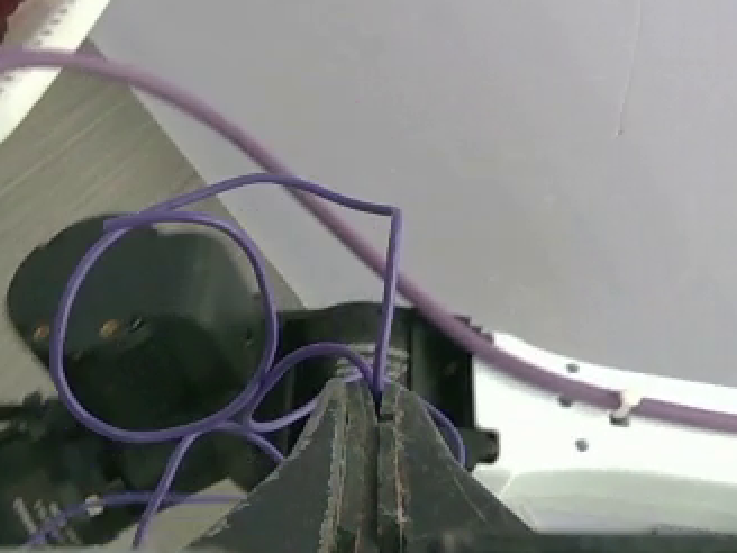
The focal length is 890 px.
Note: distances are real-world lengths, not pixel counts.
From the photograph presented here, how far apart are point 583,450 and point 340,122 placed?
498 millimetres

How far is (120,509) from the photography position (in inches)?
12.90

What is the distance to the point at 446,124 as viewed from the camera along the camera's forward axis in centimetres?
74.0

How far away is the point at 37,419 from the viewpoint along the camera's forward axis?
33.7 cm

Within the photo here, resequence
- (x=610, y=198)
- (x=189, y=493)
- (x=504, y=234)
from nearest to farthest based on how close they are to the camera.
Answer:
(x=189, y=493), (x=610, y=198), (x=504, y=234)

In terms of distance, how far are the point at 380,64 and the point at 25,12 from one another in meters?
0.288

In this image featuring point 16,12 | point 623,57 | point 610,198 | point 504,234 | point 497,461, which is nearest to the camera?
point 497,461

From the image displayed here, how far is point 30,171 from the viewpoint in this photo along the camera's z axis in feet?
2.052

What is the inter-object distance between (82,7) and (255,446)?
0.310 meters

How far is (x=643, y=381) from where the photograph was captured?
349 millimetres

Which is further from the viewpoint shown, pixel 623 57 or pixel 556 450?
pixel 623 57

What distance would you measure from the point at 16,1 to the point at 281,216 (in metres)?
0.316

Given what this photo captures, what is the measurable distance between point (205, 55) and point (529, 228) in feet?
1.043

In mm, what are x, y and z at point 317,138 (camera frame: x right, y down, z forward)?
(-44, -121, 782)

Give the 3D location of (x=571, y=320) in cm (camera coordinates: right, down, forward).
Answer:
(18.7, 4.0, 80.4)

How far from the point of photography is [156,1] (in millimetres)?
755

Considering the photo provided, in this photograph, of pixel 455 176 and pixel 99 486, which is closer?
pixel 99 486

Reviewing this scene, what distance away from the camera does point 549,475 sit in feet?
1.042

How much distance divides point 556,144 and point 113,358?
52.2 centimetres

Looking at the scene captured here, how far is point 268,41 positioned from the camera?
0.747m

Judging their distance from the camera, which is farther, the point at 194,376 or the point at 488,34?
the point at 488,34

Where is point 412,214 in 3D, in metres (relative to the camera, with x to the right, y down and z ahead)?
(0.040, -0.055, 0.795)

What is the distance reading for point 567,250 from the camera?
0.768 meters
